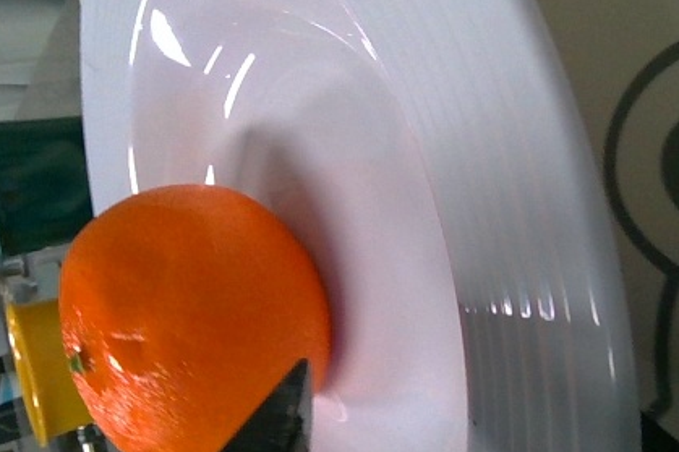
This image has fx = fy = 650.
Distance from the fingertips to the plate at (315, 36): 8 cm.
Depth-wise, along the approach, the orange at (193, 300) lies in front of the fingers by 4 cm.
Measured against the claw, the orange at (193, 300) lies left.
